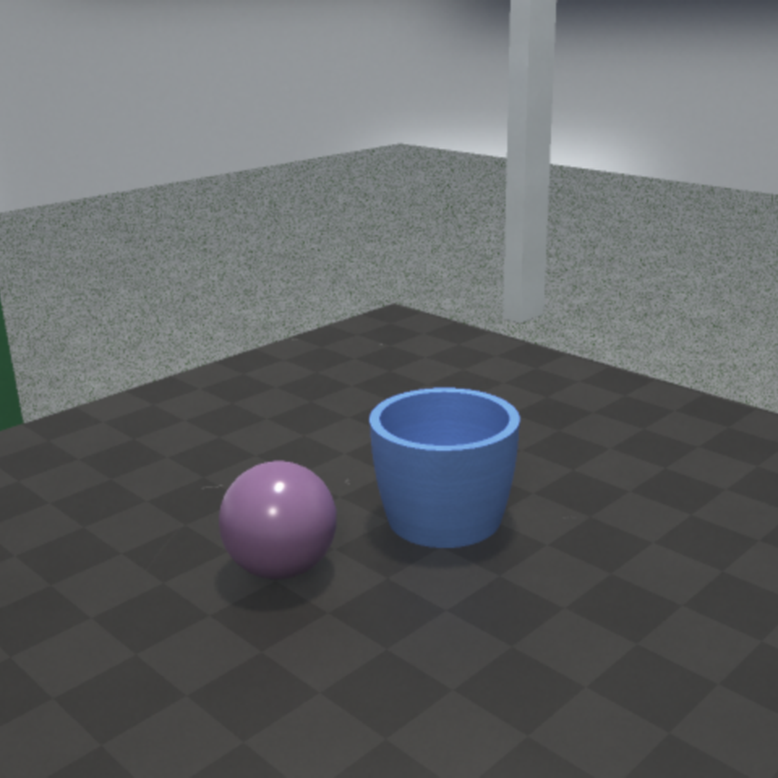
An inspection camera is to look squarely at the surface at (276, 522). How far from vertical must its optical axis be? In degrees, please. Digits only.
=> 63
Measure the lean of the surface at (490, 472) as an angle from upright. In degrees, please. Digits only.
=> 4
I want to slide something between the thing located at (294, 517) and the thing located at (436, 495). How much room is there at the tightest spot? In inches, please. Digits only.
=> 0.8
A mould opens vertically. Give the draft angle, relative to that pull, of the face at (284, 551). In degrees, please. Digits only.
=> 3
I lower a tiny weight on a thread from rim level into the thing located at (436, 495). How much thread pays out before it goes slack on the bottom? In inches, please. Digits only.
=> 1.4
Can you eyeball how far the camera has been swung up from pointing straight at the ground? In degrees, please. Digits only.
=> 67
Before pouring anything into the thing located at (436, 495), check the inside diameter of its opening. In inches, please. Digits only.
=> 1.9
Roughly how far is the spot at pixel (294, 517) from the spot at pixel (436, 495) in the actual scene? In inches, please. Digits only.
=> 2.1
